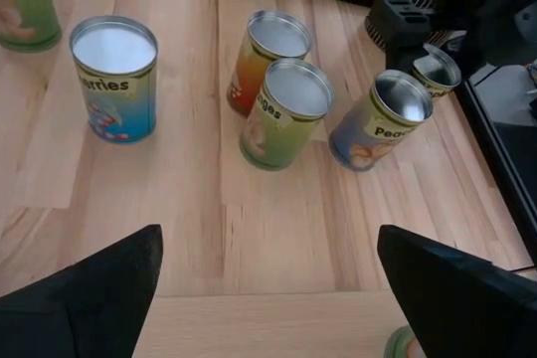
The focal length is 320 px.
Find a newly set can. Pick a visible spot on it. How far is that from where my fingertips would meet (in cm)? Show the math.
Where the fingertips would meet: at (277, 236), depth: about 10.9 cm
Newly set can: at (294, 97), depth: about 28.7 cm
Forward = object depth - fingertip depth = 28.7 - 10.9 = 17.8 cm
Right of the fingertips: about 3.3 cm
Down from the fingertips: about -9.3 cm
Total distance = sqrt(forward^2 + right^2 + down^2) = sqrt(17.8^2 + 3.3^2 + (-9.3)^2) = 20.4 cm
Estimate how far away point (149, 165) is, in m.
0.325
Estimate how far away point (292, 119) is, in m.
0.280
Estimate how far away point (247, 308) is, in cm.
24.1
